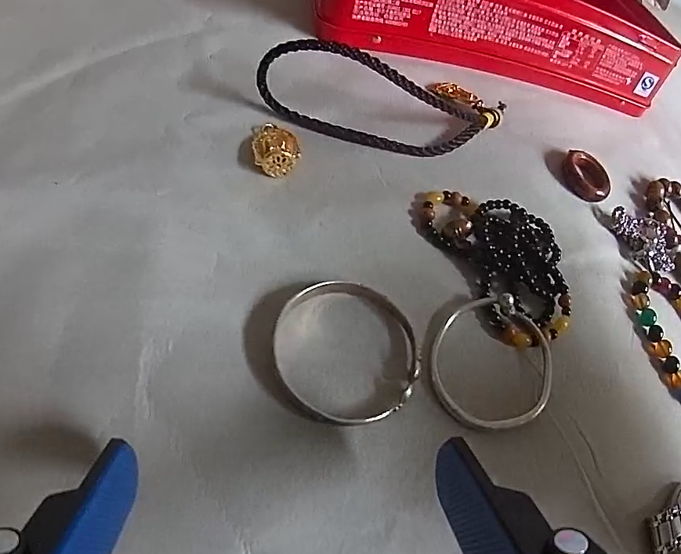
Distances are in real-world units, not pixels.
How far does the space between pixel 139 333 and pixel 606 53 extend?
0.31 m

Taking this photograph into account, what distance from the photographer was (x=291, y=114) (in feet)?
0.67

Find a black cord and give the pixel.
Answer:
(363,100)

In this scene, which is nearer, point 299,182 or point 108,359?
point 108,359

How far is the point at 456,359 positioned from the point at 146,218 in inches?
4.76

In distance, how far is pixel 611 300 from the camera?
0.19 meters

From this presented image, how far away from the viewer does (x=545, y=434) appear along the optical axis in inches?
5.88

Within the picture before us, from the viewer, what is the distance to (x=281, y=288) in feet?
0.53

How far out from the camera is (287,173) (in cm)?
18.9

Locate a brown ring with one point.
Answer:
(585,174)

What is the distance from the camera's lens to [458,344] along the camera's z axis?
0.16 m

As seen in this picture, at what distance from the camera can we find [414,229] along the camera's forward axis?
7.28 inches

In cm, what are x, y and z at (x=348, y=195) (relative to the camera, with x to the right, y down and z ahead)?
(0.3, -3.2, 18.8)

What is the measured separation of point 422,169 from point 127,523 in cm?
17.6

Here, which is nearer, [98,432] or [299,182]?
[98,432]

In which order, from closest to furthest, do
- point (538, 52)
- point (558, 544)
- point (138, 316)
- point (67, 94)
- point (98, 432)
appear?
point (558, 544)
point (98, 432)
point (138, 316)
point (67, 94)
point (538, 52)

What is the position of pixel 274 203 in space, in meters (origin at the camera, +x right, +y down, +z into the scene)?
(-0.024, -0.028, 0.179)

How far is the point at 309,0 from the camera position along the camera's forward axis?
0.921ft

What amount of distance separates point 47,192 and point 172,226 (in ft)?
0.19

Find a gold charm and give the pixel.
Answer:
[271, 153]
